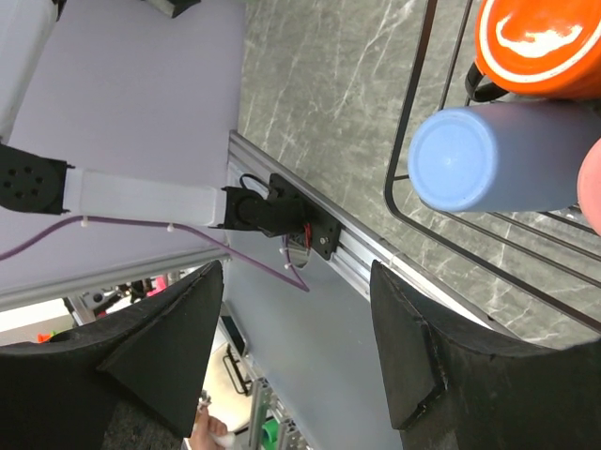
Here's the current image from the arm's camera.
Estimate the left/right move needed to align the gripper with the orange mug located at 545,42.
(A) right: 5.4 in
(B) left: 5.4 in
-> A
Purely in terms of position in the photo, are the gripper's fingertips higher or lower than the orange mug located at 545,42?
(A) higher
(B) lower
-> B
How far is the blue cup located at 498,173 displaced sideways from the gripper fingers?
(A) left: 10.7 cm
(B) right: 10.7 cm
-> B
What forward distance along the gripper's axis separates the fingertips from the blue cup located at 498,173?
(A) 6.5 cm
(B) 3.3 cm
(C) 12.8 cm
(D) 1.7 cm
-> A
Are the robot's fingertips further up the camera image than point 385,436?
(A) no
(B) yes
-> B
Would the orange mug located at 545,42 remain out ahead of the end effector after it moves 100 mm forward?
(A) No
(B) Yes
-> B
